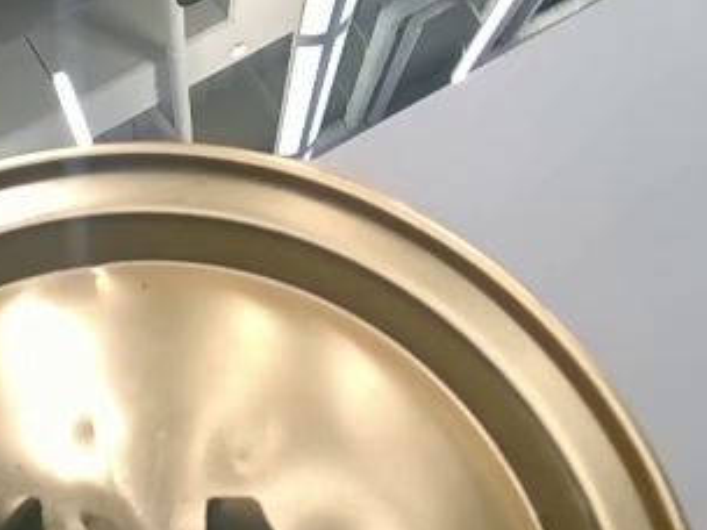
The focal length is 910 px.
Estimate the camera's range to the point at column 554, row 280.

The depth of the point at column 554, row 280 is 44.4cm.

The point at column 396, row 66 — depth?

The point at column 396, row 66 sits 435.0cm from the camera.

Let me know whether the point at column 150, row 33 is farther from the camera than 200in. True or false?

False.

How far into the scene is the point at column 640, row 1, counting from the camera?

The distance from the camera to the point at column 640, row 1 is 49.0cm.

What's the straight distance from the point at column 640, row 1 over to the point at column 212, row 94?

A string stretched from the point at column 640, row 1 to the point at column 212, row 94 would measure 388.0cm.

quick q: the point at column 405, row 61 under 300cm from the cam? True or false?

False.

